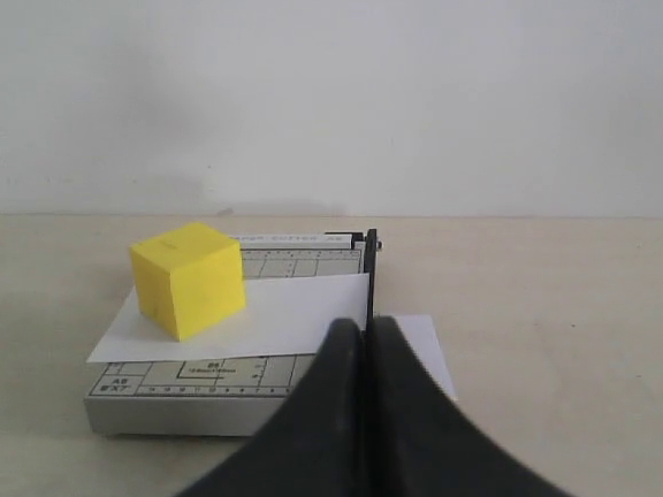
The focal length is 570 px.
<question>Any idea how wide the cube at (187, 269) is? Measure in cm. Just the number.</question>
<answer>8</answer>
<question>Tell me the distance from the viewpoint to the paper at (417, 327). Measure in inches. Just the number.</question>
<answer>19</answer>
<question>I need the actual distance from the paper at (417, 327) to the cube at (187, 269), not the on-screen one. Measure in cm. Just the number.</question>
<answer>20</answer>
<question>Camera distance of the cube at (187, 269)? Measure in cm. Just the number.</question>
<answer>41</answer>
